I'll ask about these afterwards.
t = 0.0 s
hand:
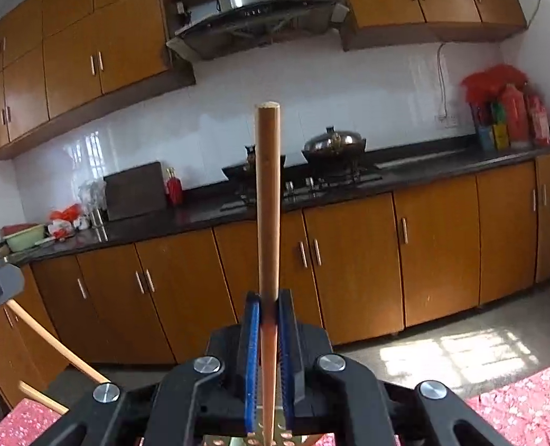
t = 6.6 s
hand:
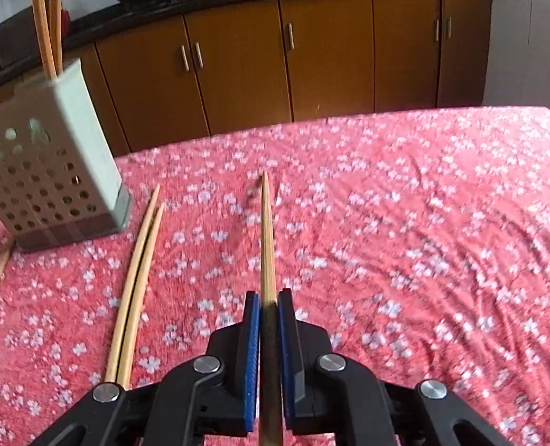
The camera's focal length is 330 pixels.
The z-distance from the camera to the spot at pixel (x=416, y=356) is 0.15 m.
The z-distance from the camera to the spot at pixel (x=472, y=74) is 1.42 m.
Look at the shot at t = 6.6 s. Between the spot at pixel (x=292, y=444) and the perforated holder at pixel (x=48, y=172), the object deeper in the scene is the perforated holder at pixel (x=48, y=172).
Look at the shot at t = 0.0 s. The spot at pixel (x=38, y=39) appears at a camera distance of 1.35 m.
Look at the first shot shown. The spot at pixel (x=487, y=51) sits 1.58 m from the camera.
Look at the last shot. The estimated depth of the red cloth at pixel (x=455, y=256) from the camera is 0.20 m.
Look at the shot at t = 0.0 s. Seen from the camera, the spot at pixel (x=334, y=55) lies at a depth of 1.67 m.
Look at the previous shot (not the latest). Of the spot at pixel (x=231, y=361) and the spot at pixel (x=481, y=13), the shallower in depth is the spot at pixel (x=231, y=361).
